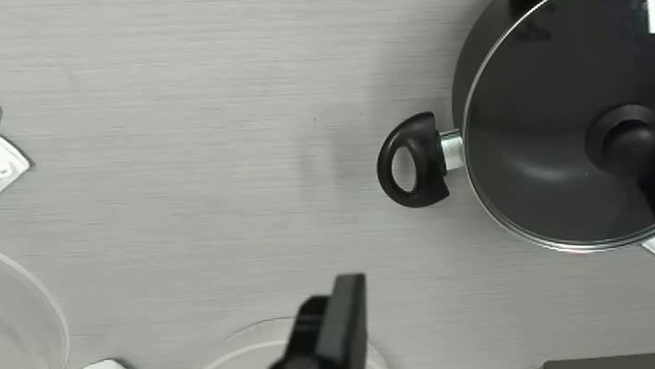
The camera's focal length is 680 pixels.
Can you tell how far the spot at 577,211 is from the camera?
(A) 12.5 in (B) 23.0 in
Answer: (B) 23.0 in
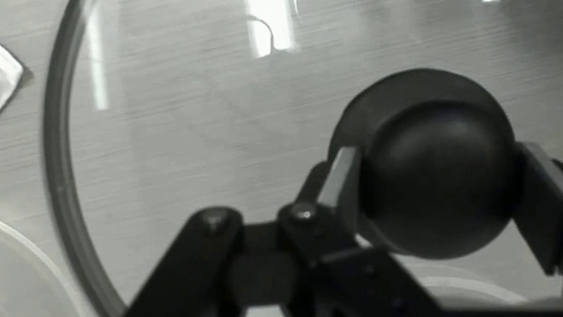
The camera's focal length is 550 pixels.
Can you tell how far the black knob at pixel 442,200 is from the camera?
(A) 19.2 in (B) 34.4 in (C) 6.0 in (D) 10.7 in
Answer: (C) 6.0 in
